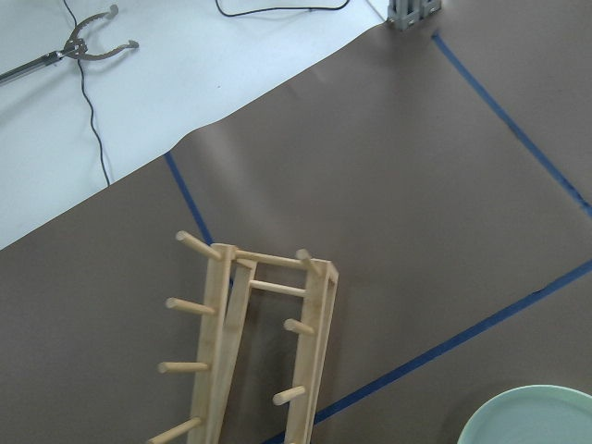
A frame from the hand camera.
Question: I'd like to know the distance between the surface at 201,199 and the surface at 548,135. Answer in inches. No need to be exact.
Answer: 17 inches

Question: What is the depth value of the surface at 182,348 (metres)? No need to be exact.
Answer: 0.52 metres

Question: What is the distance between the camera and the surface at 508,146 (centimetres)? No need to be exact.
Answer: 51 centimetres

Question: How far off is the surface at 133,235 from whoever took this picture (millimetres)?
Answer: 573 millimetres

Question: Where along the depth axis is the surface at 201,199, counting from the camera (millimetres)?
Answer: 567 millimetres

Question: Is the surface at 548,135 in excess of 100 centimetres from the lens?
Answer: nope

